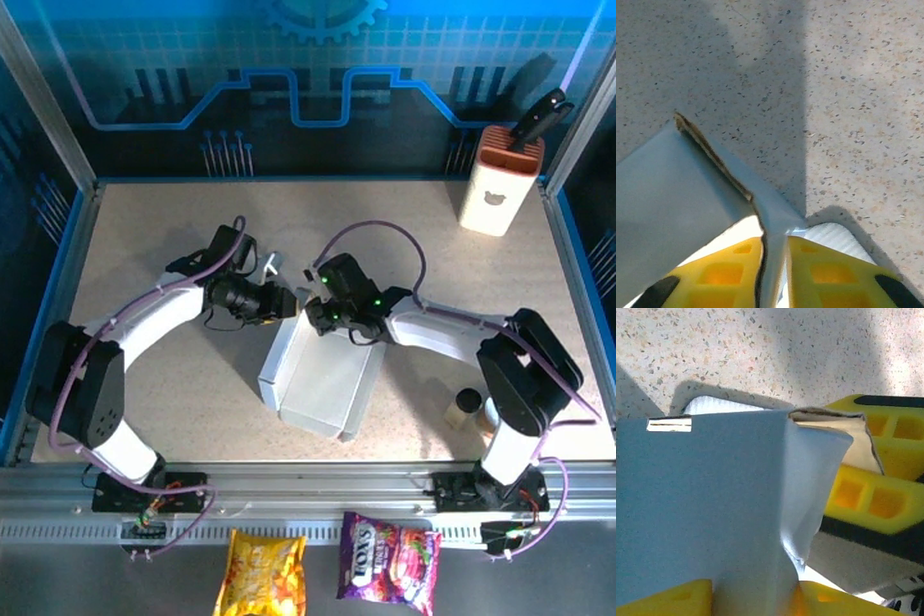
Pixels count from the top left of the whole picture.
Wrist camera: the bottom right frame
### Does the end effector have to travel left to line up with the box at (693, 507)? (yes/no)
yes

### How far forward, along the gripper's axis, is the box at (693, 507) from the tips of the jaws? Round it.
~2 centimeters

